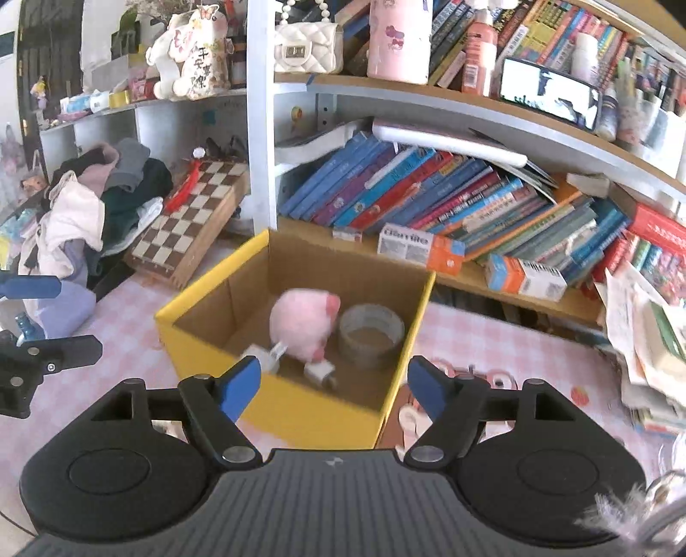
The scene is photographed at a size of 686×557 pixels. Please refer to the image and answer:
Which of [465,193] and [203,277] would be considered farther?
[465,193]

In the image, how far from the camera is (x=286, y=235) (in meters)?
0.43

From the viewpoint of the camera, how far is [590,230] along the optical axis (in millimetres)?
413

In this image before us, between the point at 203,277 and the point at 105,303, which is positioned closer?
the point at 203,277

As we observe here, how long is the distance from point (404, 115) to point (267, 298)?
465 millimetres

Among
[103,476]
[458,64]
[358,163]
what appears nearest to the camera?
[103,476]

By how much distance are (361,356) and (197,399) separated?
30.9cm

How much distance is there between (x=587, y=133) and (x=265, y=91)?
47.3 cm

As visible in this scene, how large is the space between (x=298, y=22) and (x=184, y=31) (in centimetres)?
18.6

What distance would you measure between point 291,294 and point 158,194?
462 mm

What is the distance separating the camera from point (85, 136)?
73.3 centimetres

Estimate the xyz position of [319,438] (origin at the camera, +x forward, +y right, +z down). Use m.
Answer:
(0.266, -0.012, 0.138)

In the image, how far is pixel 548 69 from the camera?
28.3cm

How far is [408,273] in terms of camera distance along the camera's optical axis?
38.0 cm

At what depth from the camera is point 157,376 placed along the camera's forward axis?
356 millimetres

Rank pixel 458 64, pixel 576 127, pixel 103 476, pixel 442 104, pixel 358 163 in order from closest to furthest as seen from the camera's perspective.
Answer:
pixel 103 476 < pixel 576 127 < pixel 458 64 < pixel 442 104 < pixel 358 163

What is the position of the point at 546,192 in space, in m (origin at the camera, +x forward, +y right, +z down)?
(0.412, 0.341, -0.148)

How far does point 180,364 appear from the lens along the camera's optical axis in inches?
12.26

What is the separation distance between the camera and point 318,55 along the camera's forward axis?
378mm

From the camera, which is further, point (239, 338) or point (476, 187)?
point (476, 187)

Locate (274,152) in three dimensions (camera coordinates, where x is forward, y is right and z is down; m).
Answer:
(0.486, -0.096, -0.217)

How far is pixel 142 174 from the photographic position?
548 mm

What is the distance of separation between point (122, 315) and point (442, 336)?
50.1 cm
